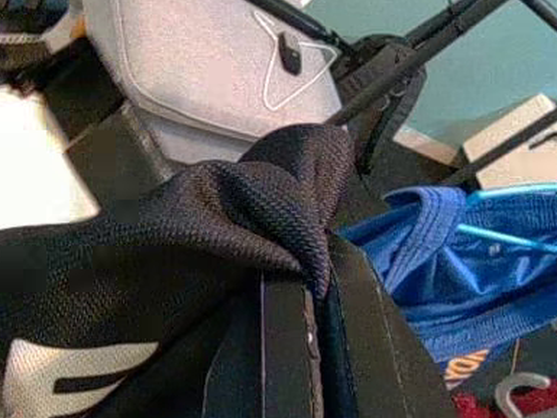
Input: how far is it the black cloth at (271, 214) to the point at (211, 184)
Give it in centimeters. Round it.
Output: Around 1 cm.
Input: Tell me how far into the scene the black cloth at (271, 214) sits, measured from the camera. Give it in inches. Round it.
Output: Roughly 4 in.
